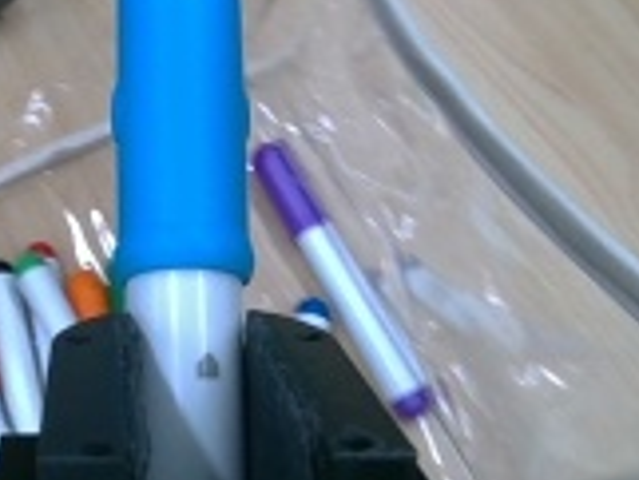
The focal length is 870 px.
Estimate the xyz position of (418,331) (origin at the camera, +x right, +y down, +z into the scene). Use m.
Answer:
(0.040, 0.040, 0.385)

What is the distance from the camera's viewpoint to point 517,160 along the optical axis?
0.178 metres

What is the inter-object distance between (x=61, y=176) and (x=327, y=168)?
122mm

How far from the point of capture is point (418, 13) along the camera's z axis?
457 mm

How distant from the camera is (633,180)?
436 millimetres

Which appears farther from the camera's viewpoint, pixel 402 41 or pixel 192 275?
pixel 402 41

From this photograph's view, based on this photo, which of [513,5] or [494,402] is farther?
[513,5]

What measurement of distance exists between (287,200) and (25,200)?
0.383 ft

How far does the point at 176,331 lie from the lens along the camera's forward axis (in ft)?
0.305

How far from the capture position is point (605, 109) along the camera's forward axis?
17.74 inches

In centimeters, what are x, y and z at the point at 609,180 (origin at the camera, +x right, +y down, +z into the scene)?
(12.6, -2.5, 43.4)

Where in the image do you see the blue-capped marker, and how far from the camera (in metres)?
(180, 144), 0.100 metres

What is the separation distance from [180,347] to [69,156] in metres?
0.316

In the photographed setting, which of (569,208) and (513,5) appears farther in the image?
(513,5)

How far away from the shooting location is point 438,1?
1.517 feet

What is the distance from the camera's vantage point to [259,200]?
0.398 metres

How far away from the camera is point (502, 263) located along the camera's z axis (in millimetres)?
406

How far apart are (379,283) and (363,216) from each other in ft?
0.107
